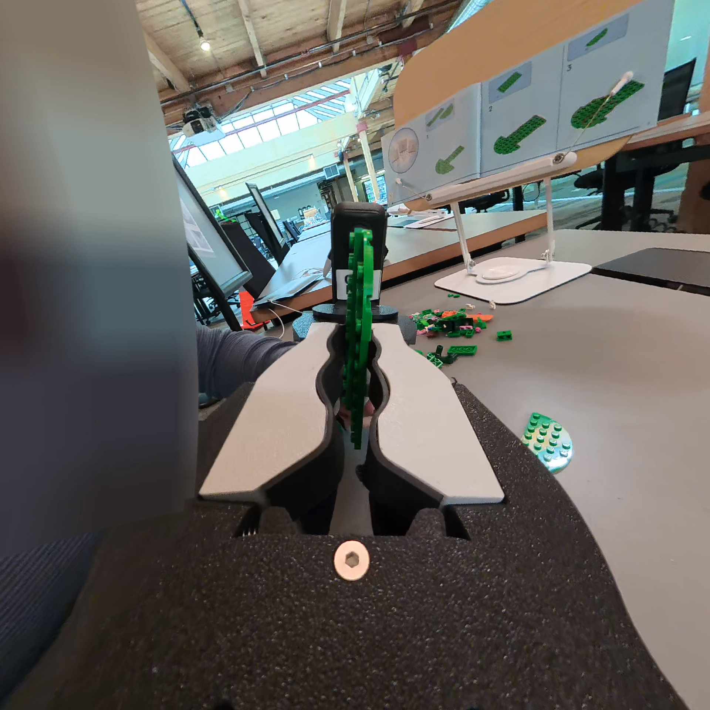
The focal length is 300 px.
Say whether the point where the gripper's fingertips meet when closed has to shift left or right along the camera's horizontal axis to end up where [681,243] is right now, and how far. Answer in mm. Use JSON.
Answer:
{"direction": "right", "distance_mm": 490}

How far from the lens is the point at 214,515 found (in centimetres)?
5.9

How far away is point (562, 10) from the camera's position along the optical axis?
1.193ft

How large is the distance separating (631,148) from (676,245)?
5.323 feet

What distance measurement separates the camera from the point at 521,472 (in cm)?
6.8

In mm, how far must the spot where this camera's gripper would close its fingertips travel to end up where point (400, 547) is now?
102

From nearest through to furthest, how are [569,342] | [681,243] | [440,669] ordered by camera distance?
[440,669]
[569,342]
[681,243]

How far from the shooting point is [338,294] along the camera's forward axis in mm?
271

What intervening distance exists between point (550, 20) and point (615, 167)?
1751 mm

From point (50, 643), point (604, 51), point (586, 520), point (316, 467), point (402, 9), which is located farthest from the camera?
point (402, 9)

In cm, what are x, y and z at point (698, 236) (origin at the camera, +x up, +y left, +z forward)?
(17.8, -51.8, 44.9)

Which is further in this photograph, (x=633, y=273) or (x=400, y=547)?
(x=633, y=273)

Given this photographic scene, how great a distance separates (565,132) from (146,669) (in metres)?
0.565

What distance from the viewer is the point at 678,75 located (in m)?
2.072

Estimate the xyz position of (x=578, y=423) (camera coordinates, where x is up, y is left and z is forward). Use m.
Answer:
(-0.053, -0.173, 0.230)

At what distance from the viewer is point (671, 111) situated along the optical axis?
2.132 m

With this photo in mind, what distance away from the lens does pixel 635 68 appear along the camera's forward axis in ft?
1.093

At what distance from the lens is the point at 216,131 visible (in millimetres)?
4964

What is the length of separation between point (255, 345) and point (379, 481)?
0.326 m

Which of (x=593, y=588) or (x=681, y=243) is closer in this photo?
(x=593, y=588)

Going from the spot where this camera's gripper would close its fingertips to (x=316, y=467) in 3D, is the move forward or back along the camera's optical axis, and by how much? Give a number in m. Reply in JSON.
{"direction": "back", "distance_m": 0.074}

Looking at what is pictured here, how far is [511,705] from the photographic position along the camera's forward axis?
0.120 ft

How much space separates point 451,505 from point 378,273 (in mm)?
217

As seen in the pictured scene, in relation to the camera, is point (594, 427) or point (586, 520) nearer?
point (586, 520)

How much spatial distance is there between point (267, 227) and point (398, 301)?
1105 millimetres

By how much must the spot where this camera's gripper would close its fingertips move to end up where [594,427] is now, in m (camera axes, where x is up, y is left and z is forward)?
(-0.064, -0.178, 0.079)

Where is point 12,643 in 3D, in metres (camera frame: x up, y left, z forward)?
(-0.180, 0.213, 0.185)
